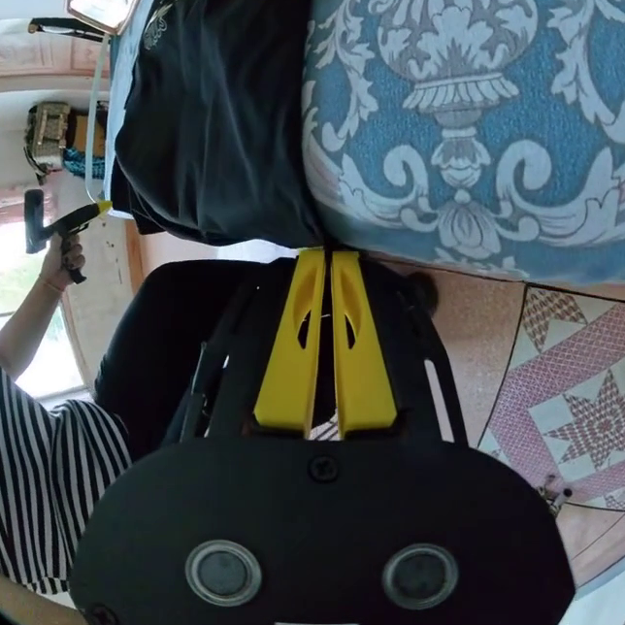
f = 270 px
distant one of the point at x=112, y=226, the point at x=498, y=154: The point at x=112, y=226
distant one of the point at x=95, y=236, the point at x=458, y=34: The point at x=95, y=236
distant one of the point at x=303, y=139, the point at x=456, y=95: The point at x=303, y=139
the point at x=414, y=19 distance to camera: 5.9 cm
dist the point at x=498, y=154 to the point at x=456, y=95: 2.5 cm
